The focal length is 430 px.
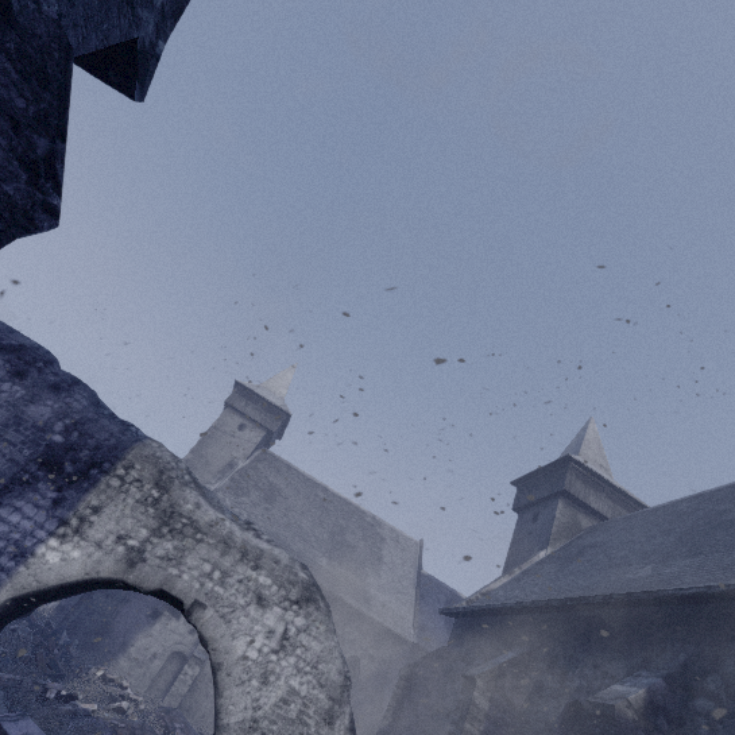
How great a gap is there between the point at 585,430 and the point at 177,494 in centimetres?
2240

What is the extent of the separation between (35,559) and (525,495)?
20.5 m

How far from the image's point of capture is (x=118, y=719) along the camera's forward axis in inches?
419

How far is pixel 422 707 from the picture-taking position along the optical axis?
13667mm

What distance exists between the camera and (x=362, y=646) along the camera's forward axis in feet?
69.8

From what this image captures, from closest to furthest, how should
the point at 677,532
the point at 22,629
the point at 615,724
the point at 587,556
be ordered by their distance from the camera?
the point at 615,724, the point at 677,532, the point at 587,556, the point at 22,629

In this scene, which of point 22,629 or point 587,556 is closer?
point 587,556

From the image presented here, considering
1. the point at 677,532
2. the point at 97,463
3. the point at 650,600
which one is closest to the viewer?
the point at 97,463

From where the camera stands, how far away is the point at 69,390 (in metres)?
5.76

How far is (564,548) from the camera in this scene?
16841 millimetres

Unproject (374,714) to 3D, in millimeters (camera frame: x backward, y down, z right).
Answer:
(-19801, 15893, 309)

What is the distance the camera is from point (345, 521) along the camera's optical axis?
27092 millimetres

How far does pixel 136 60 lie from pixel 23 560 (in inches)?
226

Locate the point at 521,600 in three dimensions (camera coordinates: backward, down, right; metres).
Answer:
(-12.39, 6.70, 4.41)

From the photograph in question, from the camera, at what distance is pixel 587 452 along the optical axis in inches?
843

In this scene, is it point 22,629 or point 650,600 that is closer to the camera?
point 650,600

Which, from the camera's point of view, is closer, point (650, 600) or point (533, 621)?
point (650, 600)

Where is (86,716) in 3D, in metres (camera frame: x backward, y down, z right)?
(-10.15, 8.20, -6.58)

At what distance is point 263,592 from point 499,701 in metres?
8.74

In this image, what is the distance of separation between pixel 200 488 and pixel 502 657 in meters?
9.84

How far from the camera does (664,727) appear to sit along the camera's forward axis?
22.7ft

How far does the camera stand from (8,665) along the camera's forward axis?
33.6 ft

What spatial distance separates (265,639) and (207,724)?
1883cm
